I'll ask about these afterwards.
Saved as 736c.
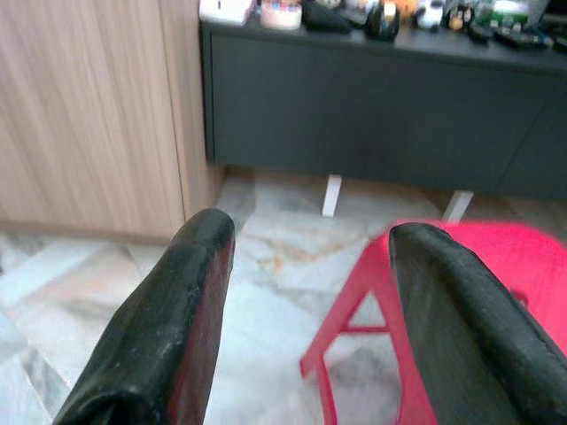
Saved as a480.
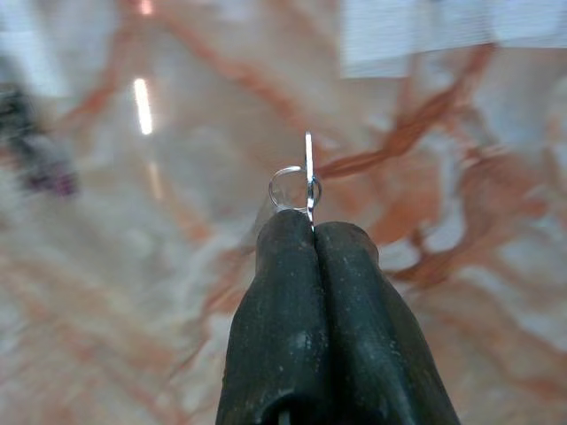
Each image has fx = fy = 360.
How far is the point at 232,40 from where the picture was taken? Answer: About 8.4 inches from the camera.
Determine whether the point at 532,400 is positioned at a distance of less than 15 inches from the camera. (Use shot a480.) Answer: yes
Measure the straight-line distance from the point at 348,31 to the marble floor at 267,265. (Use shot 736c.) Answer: Roughly 24.5 inches.
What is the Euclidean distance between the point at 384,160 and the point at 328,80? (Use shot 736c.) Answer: Around 10.2 inches, point to point.
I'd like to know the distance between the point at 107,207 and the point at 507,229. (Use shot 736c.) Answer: The distance is about 32.6 inches.
